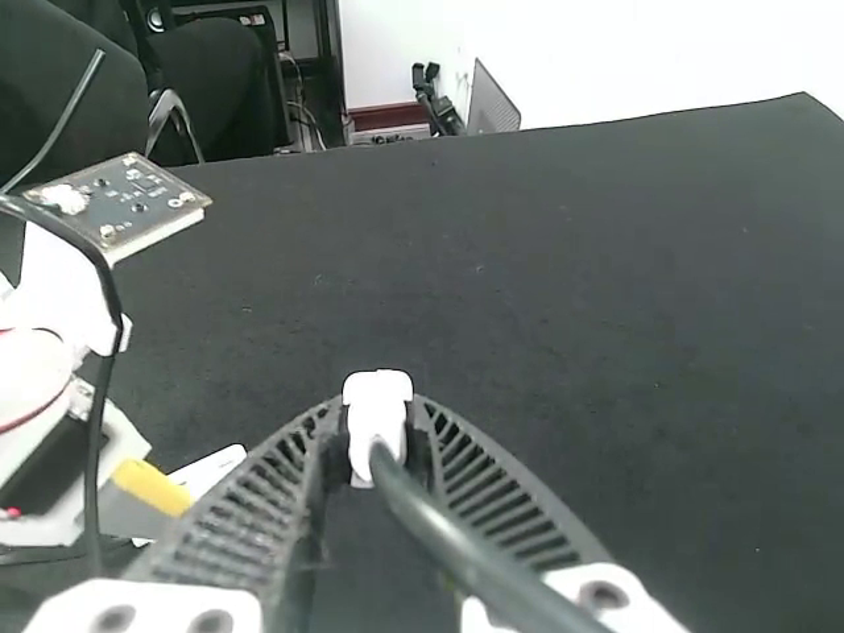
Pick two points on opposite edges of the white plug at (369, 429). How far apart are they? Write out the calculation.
Physical size ≈ 1.2 cm
Opposite edges: (346, 429), (405, 429)
Size in the image = 405 - 346 = 59 px
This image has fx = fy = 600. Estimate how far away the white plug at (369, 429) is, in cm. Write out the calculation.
Distance = focal length × physical size / size in the image = 600 × 1.2 / 59 = 12.2 cm
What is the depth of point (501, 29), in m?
1.165
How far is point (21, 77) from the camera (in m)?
0.435
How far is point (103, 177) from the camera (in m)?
0.180
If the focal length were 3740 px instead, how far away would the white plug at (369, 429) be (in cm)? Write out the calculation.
Distance = focal length × physical size / size in the image = 3740 × 1.2 / 59 = 76.1 cm
